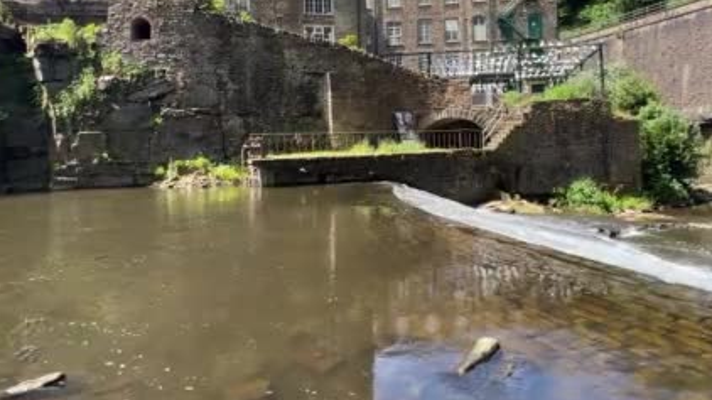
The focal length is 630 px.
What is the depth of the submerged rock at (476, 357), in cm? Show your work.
Edges: (458, 373), (496, 337)
Actual size: about 38.7 cm
Size in the image = sqrt((496 - 458)^2 + (373 - 337)^2) = 52 px
Distance from the camera = focal length * actual size / size in the image = 630 * 38.7 / 52 = 468.9 cm
